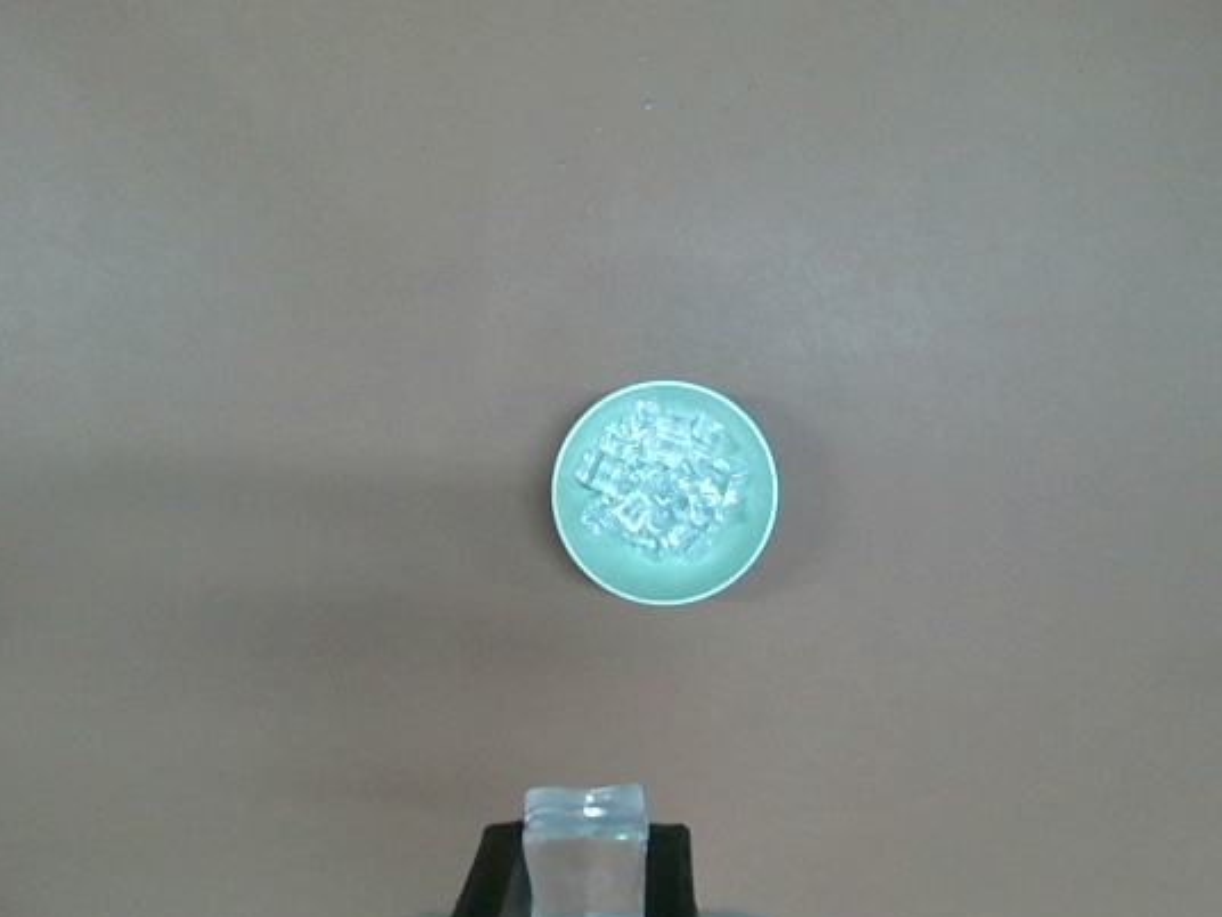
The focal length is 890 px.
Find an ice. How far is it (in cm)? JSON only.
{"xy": [584, 838], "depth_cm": 15.1}
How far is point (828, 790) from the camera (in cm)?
61.5
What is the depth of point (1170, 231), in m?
0.538
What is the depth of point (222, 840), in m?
0.633
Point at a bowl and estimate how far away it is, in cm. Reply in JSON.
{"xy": [641, 580], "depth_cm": 55.4}
